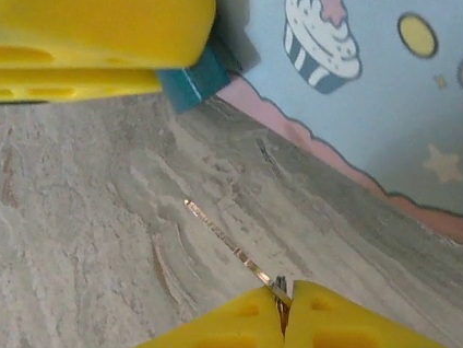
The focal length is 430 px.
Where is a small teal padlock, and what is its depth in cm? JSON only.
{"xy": [197, 82], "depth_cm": 8.3}
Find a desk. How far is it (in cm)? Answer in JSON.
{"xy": [59, 245], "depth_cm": 17.0}
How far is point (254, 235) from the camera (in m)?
0.148
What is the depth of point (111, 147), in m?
0.186
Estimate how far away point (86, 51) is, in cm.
6.3
